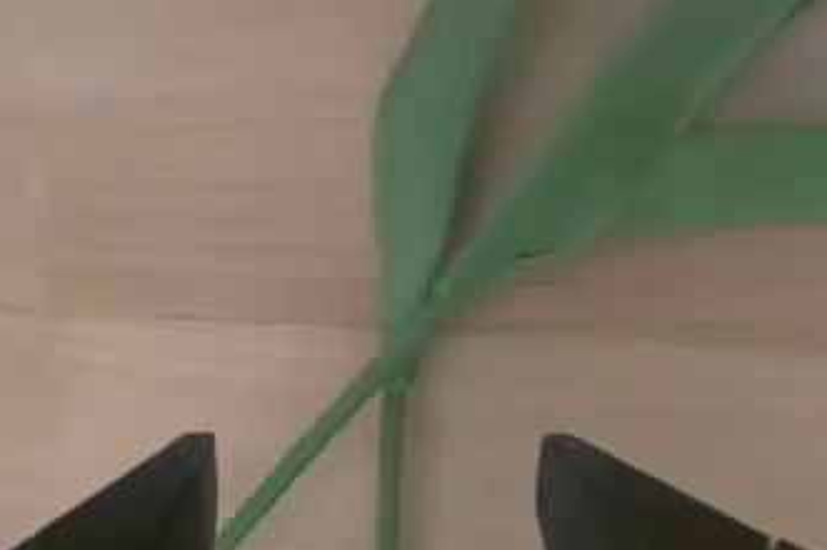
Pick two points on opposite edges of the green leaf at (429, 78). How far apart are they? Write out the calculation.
Real size ≈ 1.7 cm
Endpoints: (398, 67), (485, 100)
Apparent size = sqrt((485 - 398)^2 + (100 - 67)^2) = 93 px
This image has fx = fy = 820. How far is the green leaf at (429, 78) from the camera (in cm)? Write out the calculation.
Depth = focal length * real size / apparent size = 820 * 1.7 / 93 = 15.0 cm
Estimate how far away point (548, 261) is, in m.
0.145
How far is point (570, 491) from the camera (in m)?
0.096
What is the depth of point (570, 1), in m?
0.141
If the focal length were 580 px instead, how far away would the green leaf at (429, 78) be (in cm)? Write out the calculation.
Depth = focal length * real size / apparent size = 580 * 1.7 / 93 = 10.6 cm
